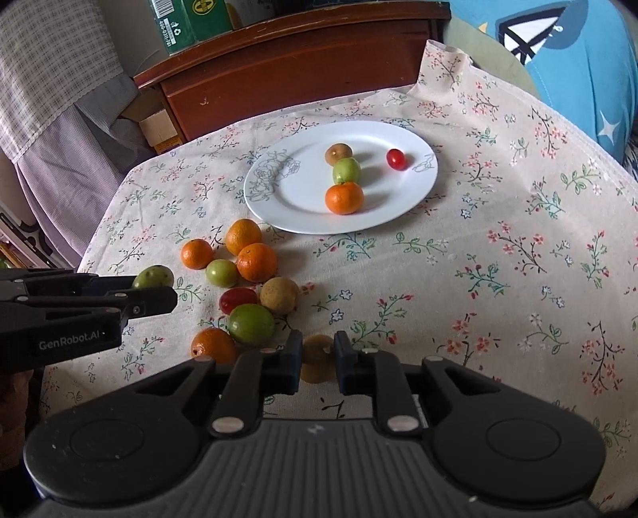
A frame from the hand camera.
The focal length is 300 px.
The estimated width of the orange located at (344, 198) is 3.4 cm.
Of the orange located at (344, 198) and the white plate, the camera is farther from the white plate.
